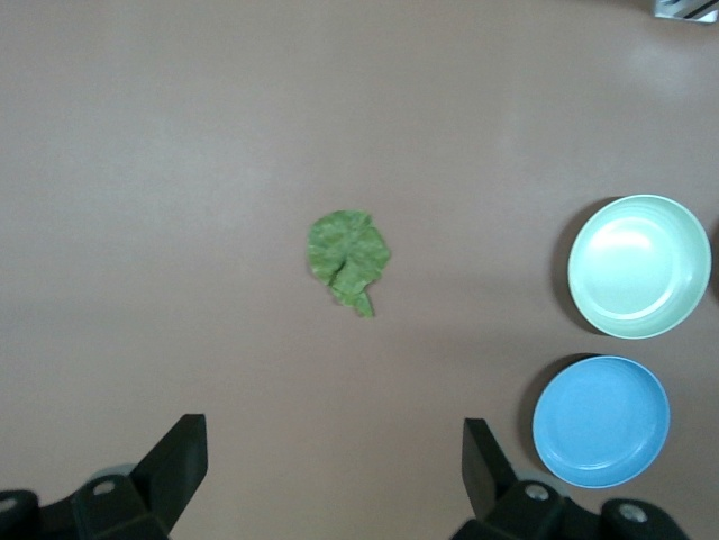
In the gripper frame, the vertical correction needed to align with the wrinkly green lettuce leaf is 0.05 m up.
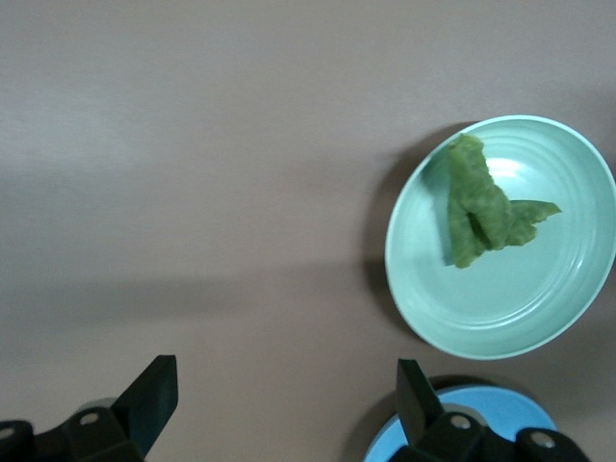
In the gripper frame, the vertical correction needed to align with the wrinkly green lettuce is 0.06 m up.
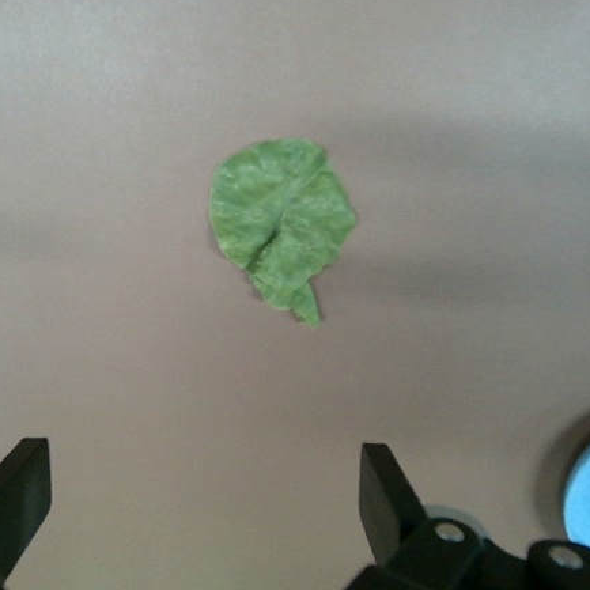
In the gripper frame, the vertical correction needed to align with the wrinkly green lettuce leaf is 0.08 m up.
